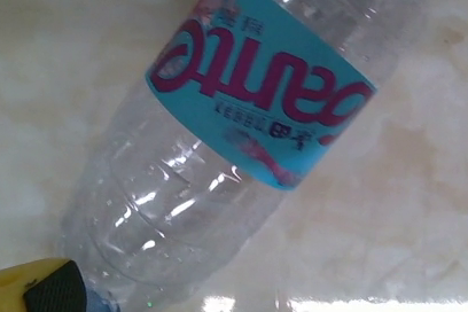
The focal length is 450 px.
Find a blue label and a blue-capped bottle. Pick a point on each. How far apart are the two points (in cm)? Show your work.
Blue label: pixel (246, 76), depth: about 13.8 cm
Blue-capped bottle: pixel (302, 25), depth: about 13.7 cm
Gap across the image: about 2.3 cm
Depth gap = 13.8 - 13.7 = 0.1 cm
Distance = sqrt(gap across the image^2 + depth gap^2) = sqrt(2.3^2 + 0.1^2) = 2.3 cm
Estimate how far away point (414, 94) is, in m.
0.209
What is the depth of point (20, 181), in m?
0.214
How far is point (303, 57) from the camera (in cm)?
13.7
